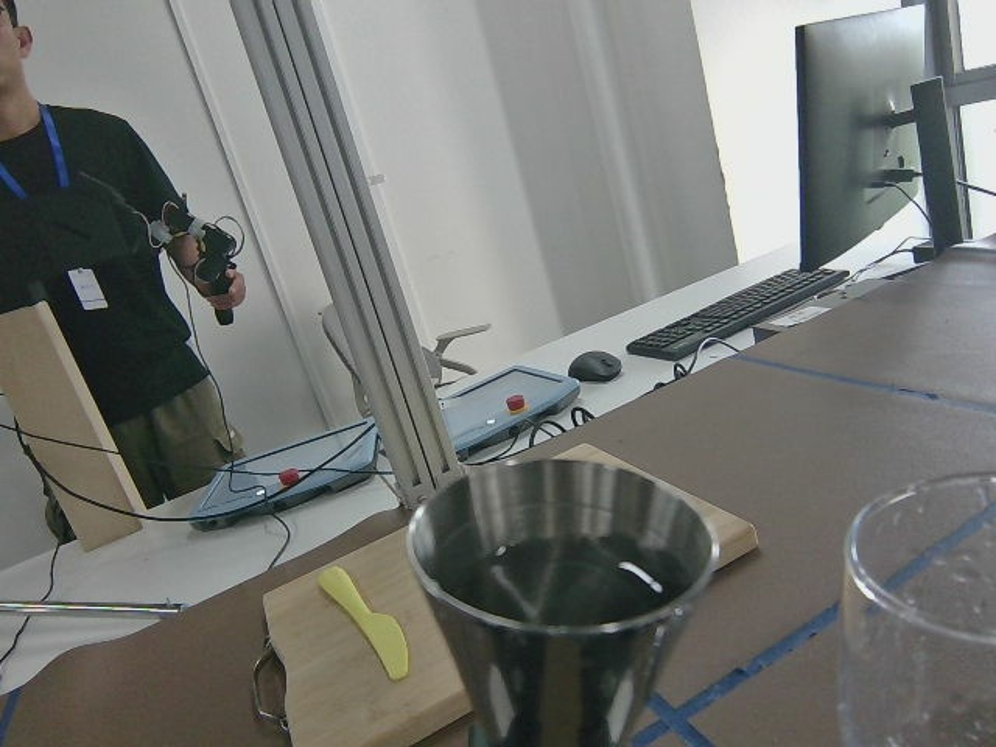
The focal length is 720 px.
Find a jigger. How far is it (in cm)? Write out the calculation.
Position in the image: (559, 654)
Opposite edges: (427, 603), (693, 603)
Apparent size = 693 - 427 = 266 px
Real size ~ 6.0 cm
Distance from the camera = focal length * real size / apparent size = 720 * 6.0 / 266 = 16.2 cm
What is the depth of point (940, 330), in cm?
76.1
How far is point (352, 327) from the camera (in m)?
0.660
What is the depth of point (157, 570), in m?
1.019
